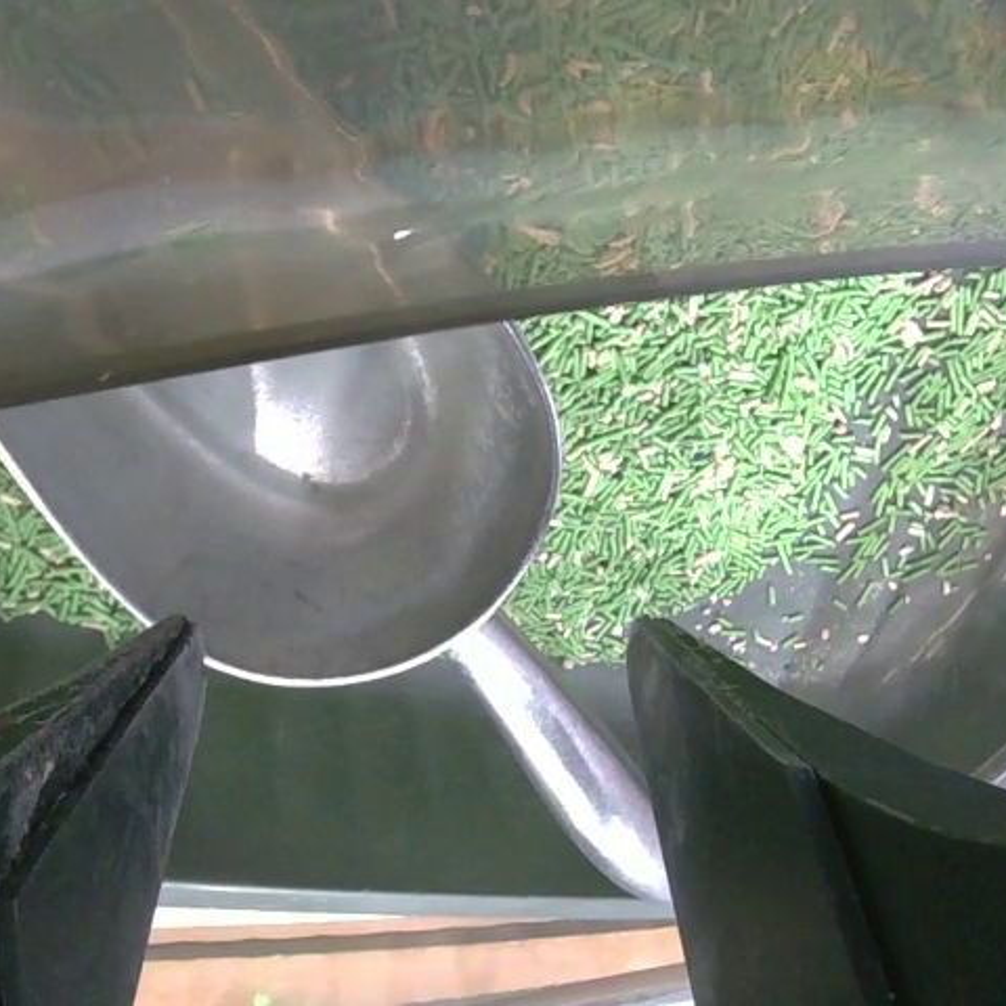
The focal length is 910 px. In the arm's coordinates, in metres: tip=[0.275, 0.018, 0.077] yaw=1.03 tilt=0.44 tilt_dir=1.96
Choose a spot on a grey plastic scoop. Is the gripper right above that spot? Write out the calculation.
Grey plastic scoop: pixel (298, 501)
Where the gripper would land: (375, 526)
Error right in the image ≈ -0.014 m
Error up in the image ≈ 0.000 m
Image right, in the arm's axes = (cos(yaw), sin(yaw)) = (cos(1.03), sin(1.03)) = (0.515, 0.857)
Image up, in the arm's axes = (-sin(yaw), cos(yaw)) = (-0.857, 0.515)
Move = error right × image right + error up × image up = -0.014 × (0.515, 0.857) + 0.000 × (-0.857, 0.515) = (-0.007, -0.012) m
Goal = tip + move = (0.275, 0.018) + (-0.007, -0.012) = (0.268, 0.006) m
Length of the move = √((-0.007)² + (-0.012)²) = 0.014 m
Lined up (within 0.02 m)? 0.014 < 0.02, so yes
